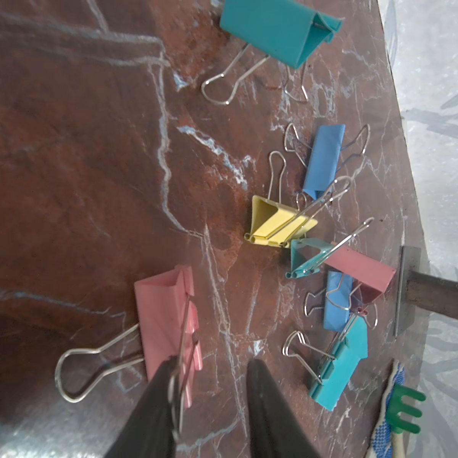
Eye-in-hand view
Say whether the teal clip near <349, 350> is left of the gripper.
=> no
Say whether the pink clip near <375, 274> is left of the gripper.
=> no
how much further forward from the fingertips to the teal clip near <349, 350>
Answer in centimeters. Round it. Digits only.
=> 9
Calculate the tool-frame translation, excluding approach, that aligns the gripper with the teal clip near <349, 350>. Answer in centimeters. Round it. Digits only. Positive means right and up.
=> (12, -10)
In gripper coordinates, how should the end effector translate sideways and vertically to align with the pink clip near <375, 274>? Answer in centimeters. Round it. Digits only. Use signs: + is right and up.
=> (13, -4)
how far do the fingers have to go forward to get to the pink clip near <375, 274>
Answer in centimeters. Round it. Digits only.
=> 11
